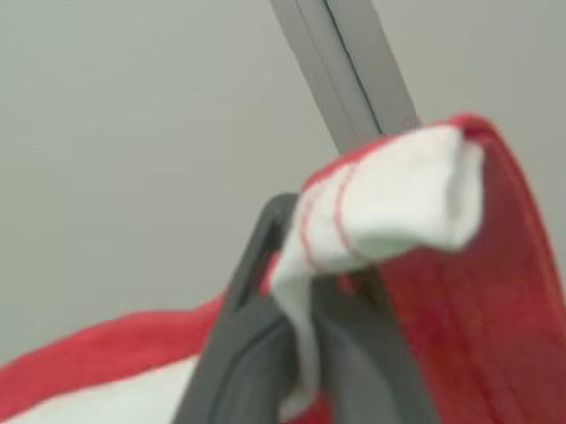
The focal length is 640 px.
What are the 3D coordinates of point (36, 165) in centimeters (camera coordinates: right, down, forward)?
(-21.9, -4.2, 56.5)

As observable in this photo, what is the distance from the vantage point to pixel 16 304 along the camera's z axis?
646 mm

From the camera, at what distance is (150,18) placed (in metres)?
0.480

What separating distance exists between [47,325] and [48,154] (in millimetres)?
191

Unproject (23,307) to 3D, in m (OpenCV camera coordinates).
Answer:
(-0.260, 0.095, 0.645)

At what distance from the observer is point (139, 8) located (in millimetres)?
478

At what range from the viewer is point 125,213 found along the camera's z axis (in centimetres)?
56.3

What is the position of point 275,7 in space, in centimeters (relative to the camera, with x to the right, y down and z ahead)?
(-0.6, -15.1, 45.3)

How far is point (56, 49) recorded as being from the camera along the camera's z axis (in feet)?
1.680

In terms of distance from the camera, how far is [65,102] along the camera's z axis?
53.1 cm

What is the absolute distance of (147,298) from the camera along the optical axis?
598mm

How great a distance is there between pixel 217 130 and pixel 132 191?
0.102 metres

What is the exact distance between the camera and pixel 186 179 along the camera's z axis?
53.4 centimetres

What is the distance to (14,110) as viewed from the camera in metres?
0.546
